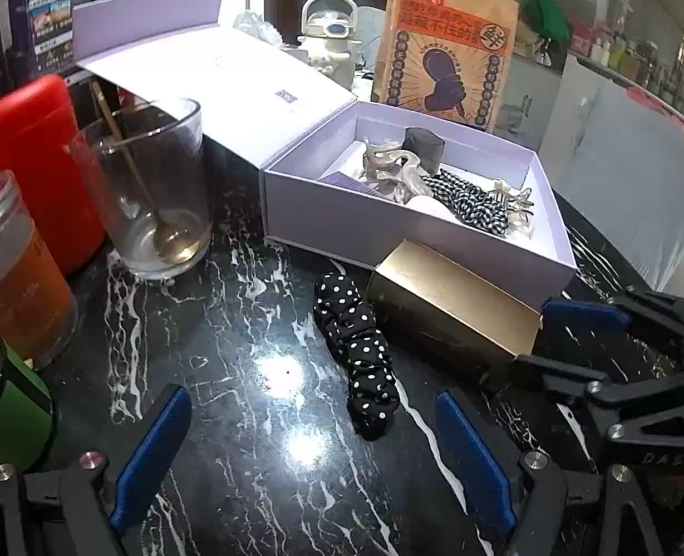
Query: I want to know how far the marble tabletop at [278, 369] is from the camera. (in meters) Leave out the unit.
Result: 0.182
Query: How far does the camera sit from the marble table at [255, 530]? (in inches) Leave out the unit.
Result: 4.7
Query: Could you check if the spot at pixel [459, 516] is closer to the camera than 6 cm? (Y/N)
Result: N.
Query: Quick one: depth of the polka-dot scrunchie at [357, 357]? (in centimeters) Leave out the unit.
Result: 16.8
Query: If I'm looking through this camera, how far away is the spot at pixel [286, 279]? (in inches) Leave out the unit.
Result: 9.1
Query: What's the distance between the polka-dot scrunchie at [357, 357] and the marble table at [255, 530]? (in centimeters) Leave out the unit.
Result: 9.9
